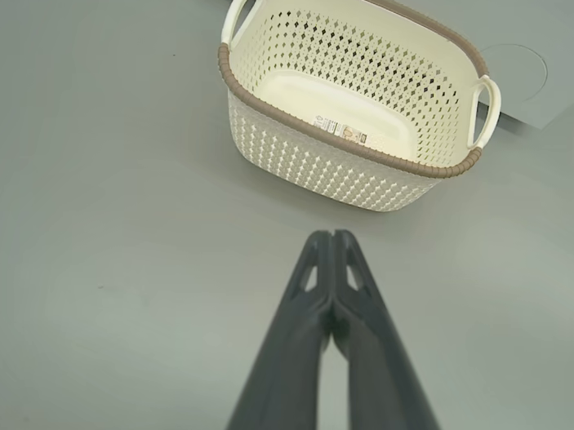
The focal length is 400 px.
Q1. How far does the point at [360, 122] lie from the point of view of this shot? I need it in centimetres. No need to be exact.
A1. Roughly 55 cm.

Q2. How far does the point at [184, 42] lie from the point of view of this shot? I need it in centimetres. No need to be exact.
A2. Roughly 57 cm.

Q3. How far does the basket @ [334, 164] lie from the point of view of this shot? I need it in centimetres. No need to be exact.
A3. Roughly 41 cm.

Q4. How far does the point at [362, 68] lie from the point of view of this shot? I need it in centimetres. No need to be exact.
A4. Roughly 53 cm.

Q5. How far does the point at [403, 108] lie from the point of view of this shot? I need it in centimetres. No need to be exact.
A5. Roughly 55 cm.

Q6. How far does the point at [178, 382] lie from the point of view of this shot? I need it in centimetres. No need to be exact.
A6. Roughly 40 cm.

